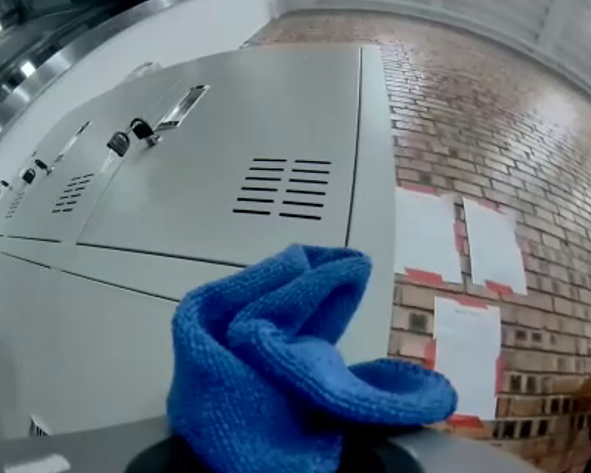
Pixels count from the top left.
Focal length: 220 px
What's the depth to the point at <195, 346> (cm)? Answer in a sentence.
From where the picture was taken, the point at <195, 346> is about 5.7 cm away.
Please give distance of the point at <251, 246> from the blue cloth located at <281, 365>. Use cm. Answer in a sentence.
From the point at <251, 246> to the blue cloth located at <281, 365> it is 10.3 cm.
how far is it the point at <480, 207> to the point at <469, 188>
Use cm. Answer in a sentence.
The distance separating the point at <480, 207> and the point at <469, 188> is roughly 8.7 cm.
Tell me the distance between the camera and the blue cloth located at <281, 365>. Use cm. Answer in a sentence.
The z-distance from the camera to the blue cloth located at <281, 365> is 5.5 cm.
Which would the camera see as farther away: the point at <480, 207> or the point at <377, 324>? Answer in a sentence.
Given the point at <480, 207> and the point at <377, 324>, the farther one from the lens is the point at <480, 207>.
